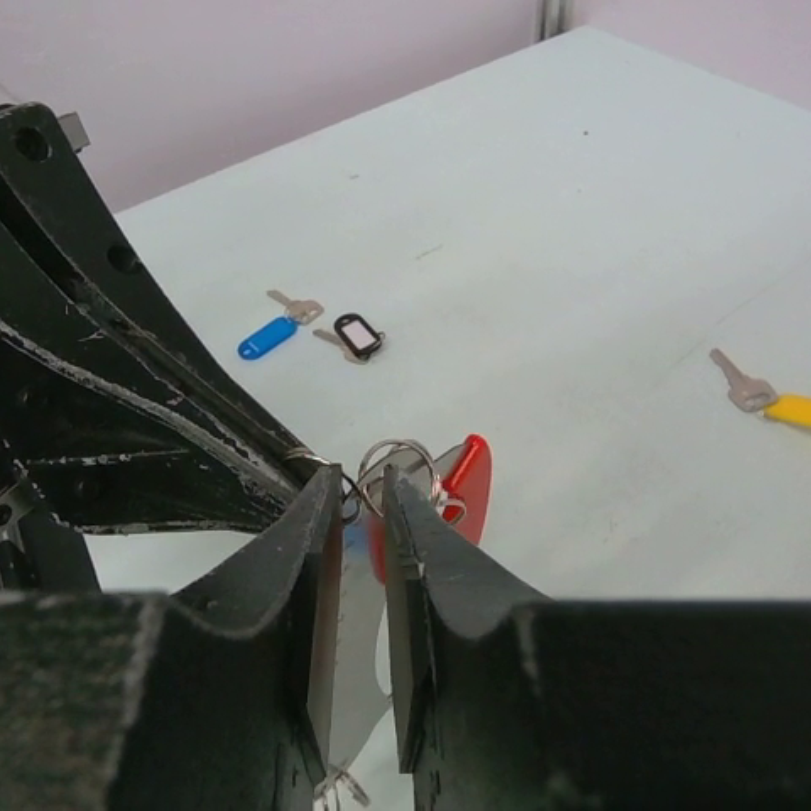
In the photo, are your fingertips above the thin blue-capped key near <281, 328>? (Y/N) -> N
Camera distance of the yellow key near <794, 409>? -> 37.3 cm
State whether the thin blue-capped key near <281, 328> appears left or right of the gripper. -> left
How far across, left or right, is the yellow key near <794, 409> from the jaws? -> 24.6 cm to the right
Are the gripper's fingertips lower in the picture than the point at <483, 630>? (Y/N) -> N
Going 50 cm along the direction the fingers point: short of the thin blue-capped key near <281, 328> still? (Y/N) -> N
